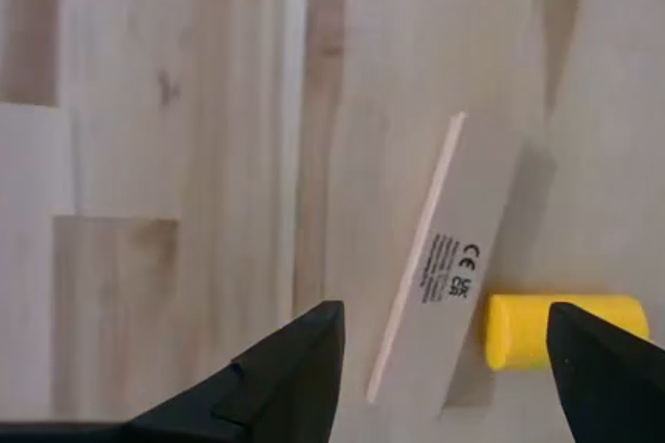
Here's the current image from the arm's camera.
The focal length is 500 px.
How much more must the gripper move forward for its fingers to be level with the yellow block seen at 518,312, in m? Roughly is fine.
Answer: 0.08 metres or so.
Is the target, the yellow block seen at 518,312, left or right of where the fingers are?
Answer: Right!
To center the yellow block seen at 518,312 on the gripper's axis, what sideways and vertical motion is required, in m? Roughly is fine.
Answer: Move the gripper 0.03 metres right and 0.04 metres down.
